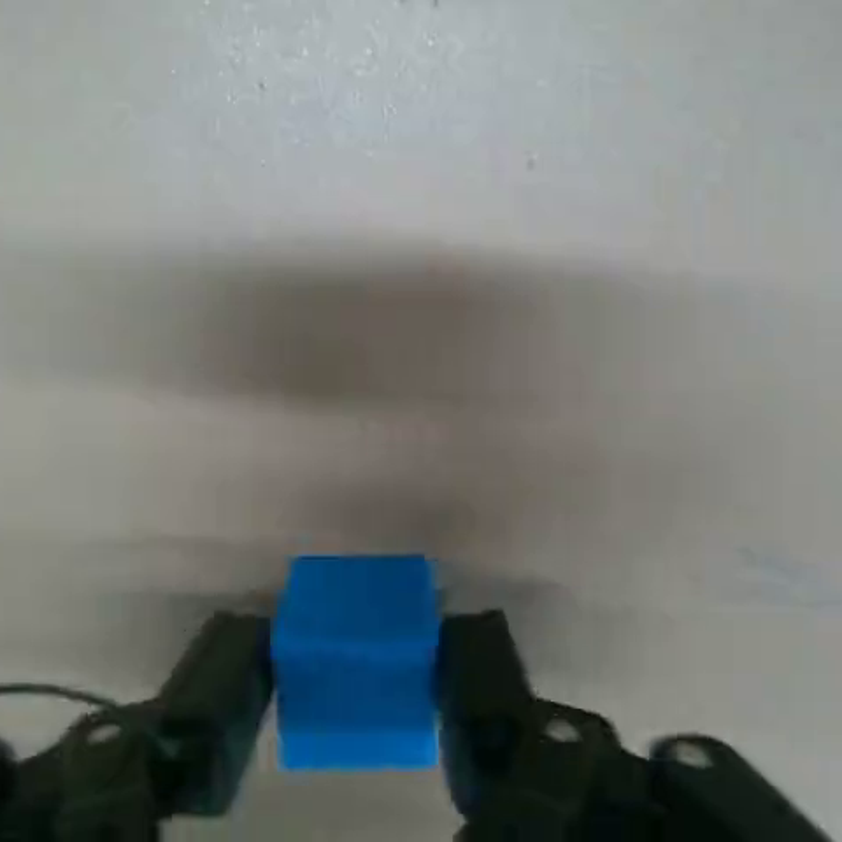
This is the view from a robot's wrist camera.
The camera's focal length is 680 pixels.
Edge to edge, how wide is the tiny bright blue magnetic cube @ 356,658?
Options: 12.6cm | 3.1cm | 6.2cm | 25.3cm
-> 3.1cm
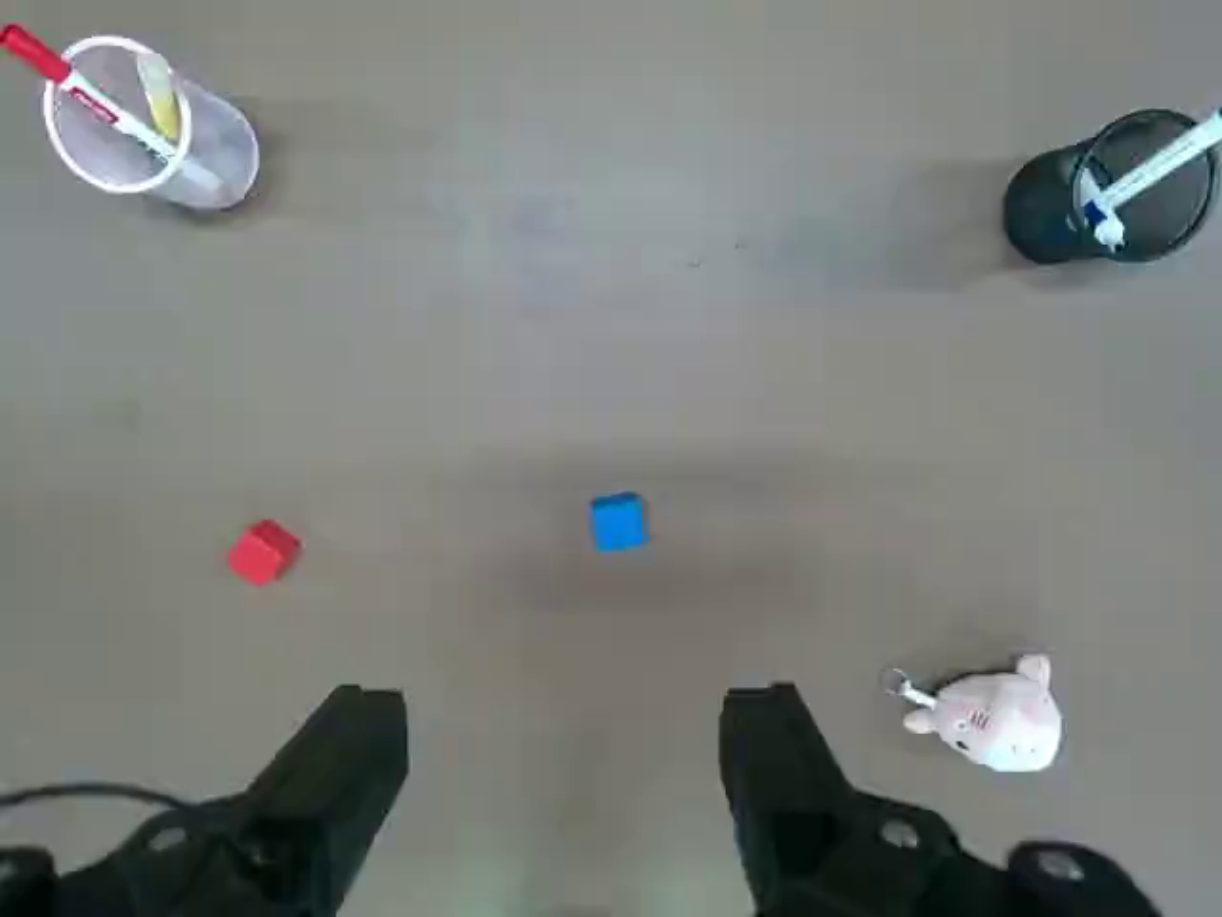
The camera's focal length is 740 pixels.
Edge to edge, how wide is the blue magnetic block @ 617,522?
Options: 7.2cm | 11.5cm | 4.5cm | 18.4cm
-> 4.5cm
